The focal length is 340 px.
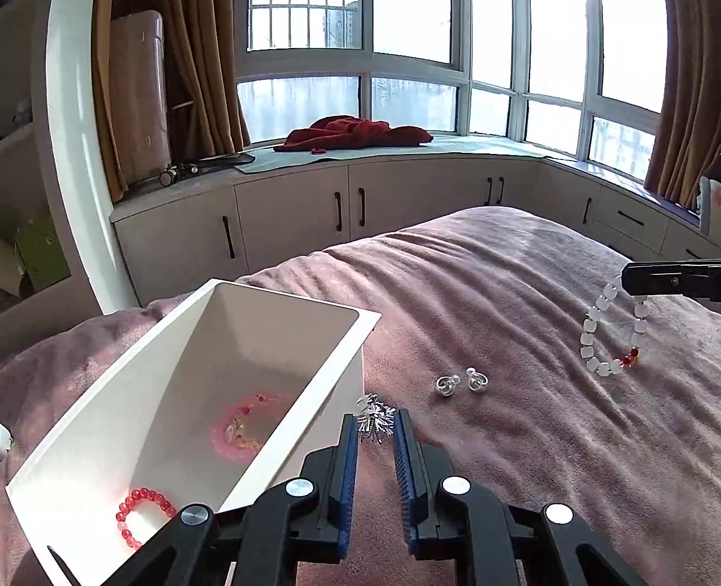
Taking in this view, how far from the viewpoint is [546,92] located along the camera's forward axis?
178.0 cm

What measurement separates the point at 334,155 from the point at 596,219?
3.836ft

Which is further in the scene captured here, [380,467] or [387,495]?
[380,467]

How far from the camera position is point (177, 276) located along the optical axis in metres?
0.884

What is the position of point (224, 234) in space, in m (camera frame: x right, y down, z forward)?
(-0.386, -0.174, 0.908)

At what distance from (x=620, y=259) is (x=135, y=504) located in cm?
77.8

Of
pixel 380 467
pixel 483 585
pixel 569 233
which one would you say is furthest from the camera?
pixel 569 233

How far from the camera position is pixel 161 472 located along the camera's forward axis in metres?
0.238

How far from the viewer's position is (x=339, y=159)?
98.9cm

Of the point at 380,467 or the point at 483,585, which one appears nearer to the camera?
the point at 483,585

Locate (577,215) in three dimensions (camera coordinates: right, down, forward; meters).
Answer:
(1.003, -0.397, 1.326)

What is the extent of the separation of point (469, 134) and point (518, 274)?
186.1 centimetres

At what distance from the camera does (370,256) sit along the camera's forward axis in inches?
21.28

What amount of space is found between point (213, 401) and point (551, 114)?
248.3 centimetres

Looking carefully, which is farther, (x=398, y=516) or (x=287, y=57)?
(x=287, y=57)

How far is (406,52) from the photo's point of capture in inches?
59.64

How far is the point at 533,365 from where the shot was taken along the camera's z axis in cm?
31.7

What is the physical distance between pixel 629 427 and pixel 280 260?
0.980 m

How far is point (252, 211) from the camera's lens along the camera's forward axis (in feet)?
3.025

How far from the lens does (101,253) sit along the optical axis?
58.2cm

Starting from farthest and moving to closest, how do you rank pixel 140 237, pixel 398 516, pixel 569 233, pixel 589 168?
pixel 589 168 → pixel 140 237 → pixel 569 233 → pixel 398 516

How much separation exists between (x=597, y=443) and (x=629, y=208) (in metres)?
1.371

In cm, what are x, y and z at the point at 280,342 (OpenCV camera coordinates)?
(-7.8, 4.8, 32.3)
